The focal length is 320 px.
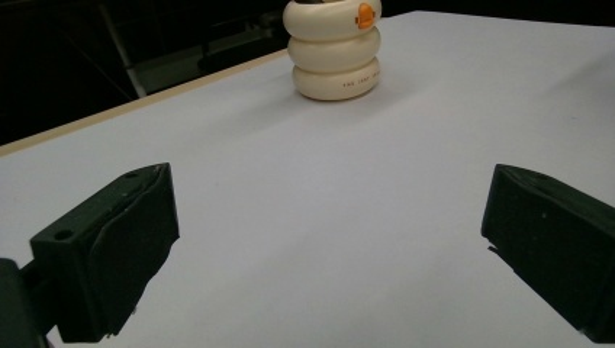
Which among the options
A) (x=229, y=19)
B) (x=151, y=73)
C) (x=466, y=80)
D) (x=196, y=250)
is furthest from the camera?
(x=151, y=73)

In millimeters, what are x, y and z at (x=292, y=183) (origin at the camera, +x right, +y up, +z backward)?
(-12, -7, -250)

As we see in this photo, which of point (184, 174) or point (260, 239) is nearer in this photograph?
point (260, 239)

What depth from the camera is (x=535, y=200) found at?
73 millimetres

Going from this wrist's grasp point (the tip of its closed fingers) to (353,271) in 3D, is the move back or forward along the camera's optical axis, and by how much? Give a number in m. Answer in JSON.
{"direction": "forward", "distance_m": 0.069}

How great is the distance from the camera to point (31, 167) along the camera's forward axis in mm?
319

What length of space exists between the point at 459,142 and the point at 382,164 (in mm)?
72

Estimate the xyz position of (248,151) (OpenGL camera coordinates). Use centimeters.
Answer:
(-5.5, 2.1, -29.5)

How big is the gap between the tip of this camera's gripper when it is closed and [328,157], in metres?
0.162

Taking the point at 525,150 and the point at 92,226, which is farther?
the point at 525,150

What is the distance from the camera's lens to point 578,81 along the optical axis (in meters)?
0.328

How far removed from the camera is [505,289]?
0.161 m

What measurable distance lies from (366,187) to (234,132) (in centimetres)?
16.0

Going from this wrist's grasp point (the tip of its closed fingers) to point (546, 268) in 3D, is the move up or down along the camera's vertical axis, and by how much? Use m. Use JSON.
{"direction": "down", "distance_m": 0.020}

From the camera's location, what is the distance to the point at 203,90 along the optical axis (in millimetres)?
434

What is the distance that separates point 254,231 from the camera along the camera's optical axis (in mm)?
214

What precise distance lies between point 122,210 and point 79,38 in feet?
5.793

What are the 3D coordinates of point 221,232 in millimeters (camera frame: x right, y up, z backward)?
(-60, -40, -217)

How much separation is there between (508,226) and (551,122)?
25.9 centimetres

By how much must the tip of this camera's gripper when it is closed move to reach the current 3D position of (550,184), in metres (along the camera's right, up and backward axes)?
(0.048, -0.001, 0.037)

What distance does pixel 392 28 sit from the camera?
575 mm

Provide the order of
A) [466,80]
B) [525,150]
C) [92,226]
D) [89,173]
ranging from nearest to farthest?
[92,226]
[525,150]
[89,173]
[466,80]

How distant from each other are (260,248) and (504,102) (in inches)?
10.95

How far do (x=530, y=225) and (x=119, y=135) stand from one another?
389 millimetres

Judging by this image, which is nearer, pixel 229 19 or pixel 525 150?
pixel 525 150

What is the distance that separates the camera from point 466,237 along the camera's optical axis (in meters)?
0.190

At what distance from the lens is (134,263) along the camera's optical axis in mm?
71
